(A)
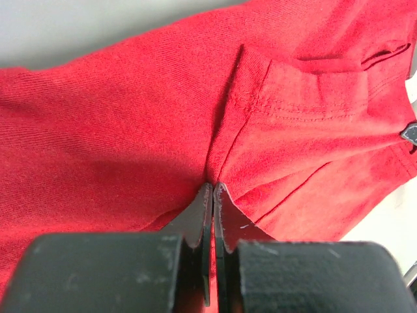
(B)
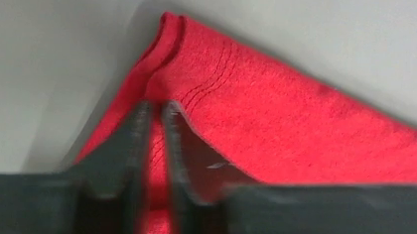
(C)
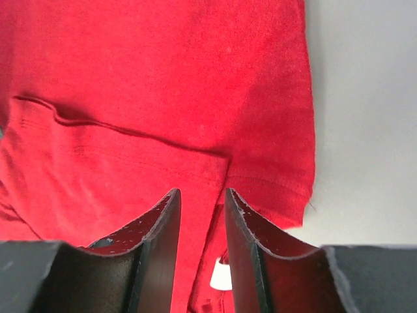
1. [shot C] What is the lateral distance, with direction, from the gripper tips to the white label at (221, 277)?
right 0.5 inches
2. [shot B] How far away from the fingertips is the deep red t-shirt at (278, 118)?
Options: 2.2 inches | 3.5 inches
2.2 inches
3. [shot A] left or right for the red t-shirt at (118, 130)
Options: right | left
left
